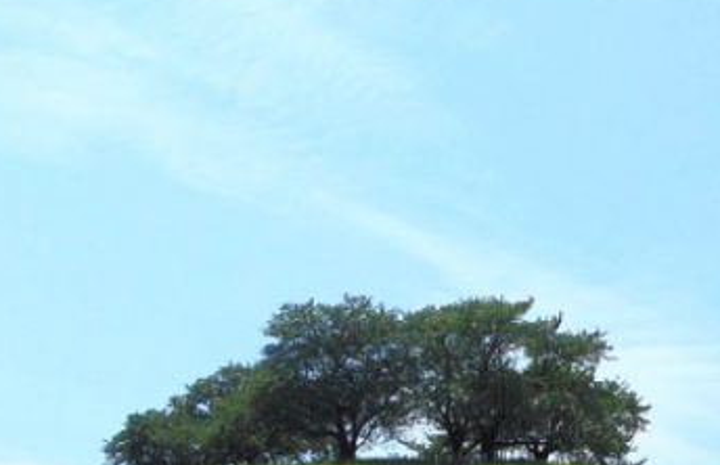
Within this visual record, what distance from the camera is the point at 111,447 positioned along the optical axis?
2799 inches

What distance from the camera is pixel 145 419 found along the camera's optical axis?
6980 cm

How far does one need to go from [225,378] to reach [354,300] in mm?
11325

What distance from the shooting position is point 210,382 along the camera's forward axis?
71419 mm

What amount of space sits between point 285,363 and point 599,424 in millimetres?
14809

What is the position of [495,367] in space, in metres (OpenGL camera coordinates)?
(6.01, -6.03, -58.66)

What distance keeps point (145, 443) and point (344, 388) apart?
13.8 m

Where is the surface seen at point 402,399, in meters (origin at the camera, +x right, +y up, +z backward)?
(1.98, -7.71, -60.98)

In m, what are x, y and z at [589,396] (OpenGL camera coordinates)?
(10.27, -7.38, -58.90)

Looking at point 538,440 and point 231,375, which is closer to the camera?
point 538,440

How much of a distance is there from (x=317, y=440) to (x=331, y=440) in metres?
0.76

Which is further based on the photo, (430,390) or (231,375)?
(231,375)

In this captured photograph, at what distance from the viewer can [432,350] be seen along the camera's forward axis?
6044 cm

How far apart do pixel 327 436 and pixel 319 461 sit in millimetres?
3211

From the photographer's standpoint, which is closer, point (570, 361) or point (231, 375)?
point (570, 361)

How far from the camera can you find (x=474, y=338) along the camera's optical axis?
59.8 meters

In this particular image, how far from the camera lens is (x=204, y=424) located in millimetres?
65945

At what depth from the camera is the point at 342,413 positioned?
62.3m

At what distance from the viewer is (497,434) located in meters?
59.1

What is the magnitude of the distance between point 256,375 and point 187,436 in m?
5.98

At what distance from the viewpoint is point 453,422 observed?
59.6m
